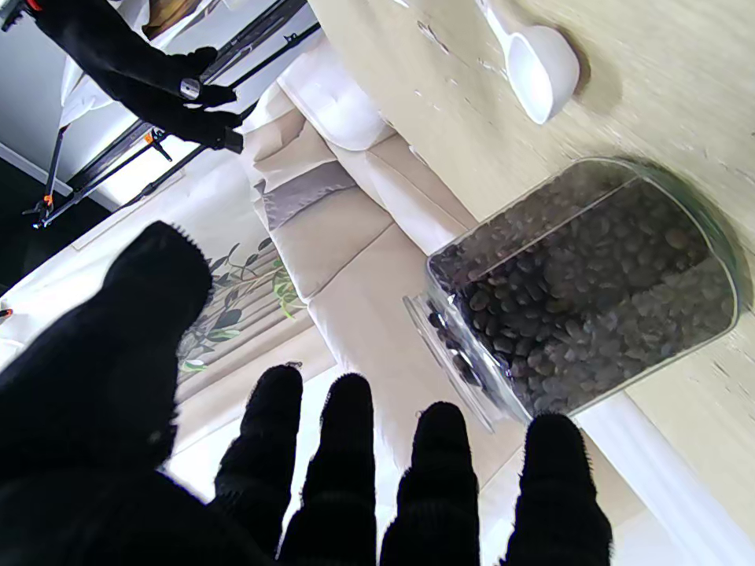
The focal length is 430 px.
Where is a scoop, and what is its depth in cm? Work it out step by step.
Pixel: (541, 61)
Endpoints: (506, 64), (560, 33)
Span in the image = sqrt((560 - 506)**2 + (64 - 33)**2) = 62 px
Physical span ~ 3.1 cm
Depth = focal length * physical span / span in the image = 430 * 3.1 / 62 = 21.5 cm
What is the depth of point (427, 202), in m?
0.73
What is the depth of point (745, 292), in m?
0.19
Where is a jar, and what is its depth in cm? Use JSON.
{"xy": [583, 289], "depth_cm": 20.3}
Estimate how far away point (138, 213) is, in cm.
124.4
